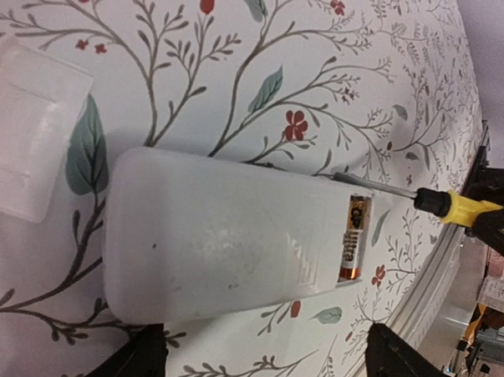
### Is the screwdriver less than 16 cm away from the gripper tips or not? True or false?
true

